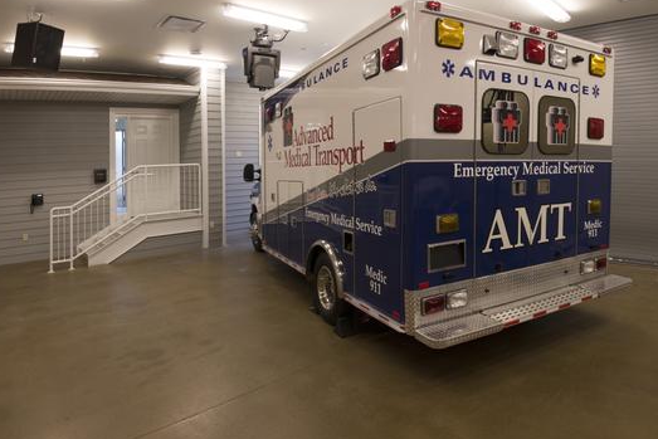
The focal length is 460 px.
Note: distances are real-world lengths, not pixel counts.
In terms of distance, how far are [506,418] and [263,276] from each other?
175 inches

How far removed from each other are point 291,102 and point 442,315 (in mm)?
3054

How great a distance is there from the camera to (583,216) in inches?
155

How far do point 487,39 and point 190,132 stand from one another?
7.63 m

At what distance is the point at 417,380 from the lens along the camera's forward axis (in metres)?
3.42

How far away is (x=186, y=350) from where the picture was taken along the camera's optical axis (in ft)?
13.6

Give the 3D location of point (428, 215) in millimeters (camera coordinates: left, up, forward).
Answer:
(-682, 26, 3120)

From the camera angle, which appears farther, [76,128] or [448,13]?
[76,128]

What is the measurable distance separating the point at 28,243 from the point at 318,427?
27.2 ft

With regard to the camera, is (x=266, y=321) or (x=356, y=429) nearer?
(x=356, y=429)

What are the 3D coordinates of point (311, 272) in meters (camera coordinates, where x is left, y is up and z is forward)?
(0.18, -0.55, 4.82)

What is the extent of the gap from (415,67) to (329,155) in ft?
4.65

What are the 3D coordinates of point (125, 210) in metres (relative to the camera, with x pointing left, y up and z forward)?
(4.73, 0.21, 10.84)

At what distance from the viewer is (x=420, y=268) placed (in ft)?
10.2

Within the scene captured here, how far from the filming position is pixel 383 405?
3.07 metres

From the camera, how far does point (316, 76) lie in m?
4.45

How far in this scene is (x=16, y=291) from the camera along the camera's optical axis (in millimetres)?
6415

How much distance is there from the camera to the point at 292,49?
8.37 metres

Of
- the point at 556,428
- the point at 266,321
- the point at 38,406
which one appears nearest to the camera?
the point at 556,428

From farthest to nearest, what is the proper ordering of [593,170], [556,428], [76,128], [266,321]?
[76,128] → [266,321] → [593,170] → [556,428]

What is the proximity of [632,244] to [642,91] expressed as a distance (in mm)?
2311

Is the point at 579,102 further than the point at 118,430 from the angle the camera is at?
Yes

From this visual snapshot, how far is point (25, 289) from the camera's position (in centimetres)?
647
